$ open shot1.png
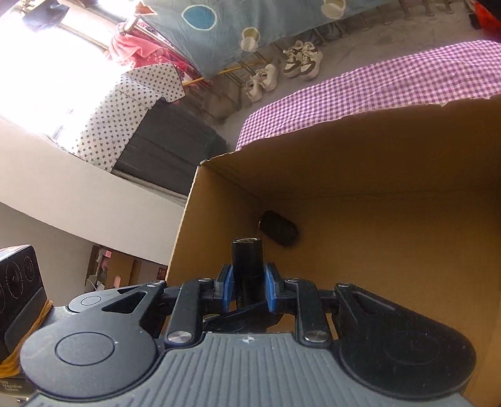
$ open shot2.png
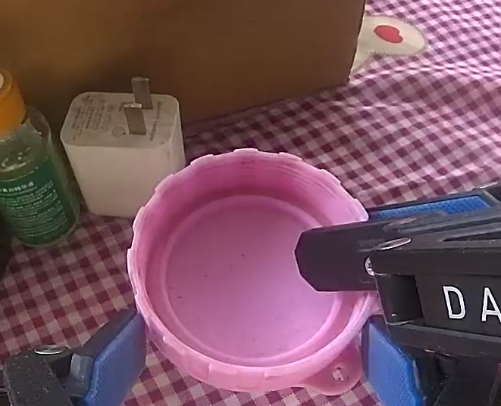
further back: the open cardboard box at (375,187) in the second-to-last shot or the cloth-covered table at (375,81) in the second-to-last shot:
cloth-covered table
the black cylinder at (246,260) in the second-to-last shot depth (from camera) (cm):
13.9
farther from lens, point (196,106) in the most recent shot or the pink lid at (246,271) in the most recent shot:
point (196,106) in the most recent shot
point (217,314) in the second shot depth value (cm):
15.3
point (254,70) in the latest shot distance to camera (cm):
24.0
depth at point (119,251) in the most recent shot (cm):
22.0
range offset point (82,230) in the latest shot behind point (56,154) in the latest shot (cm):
2.9
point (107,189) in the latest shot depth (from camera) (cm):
21.3
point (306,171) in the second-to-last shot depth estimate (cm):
21.6
